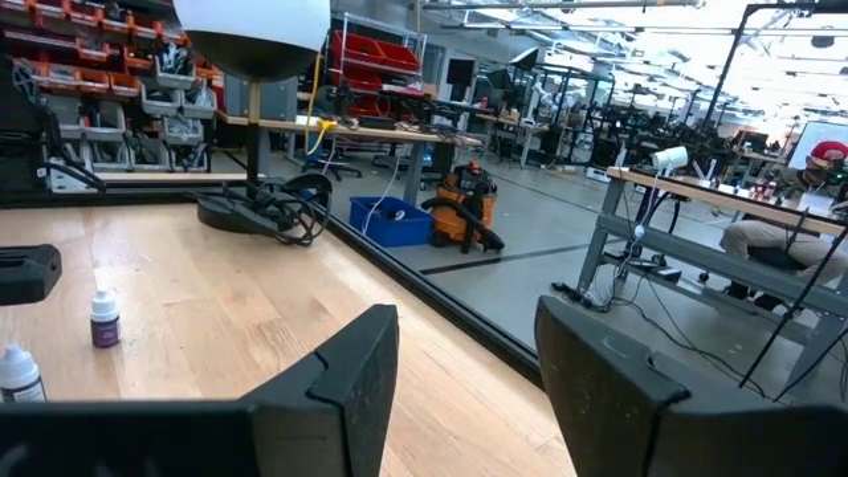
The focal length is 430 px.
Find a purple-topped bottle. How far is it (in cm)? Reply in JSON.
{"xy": [105, 319], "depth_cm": 32.9}
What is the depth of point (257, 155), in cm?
63.4
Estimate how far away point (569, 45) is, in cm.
477.8
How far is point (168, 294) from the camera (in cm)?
42.2
